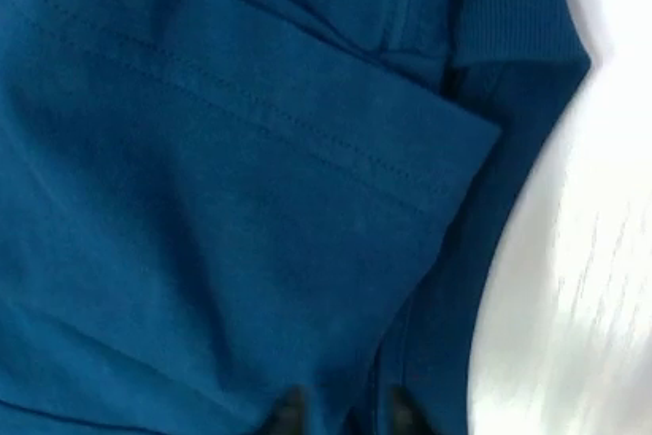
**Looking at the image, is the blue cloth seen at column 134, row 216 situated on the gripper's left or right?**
Easy: left.

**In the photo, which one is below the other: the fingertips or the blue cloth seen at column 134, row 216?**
The fingertips appear below the blue cloth seen at column 134, row 216 in the photo.

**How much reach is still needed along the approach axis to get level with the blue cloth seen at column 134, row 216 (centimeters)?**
It's 3.8 centimeters.

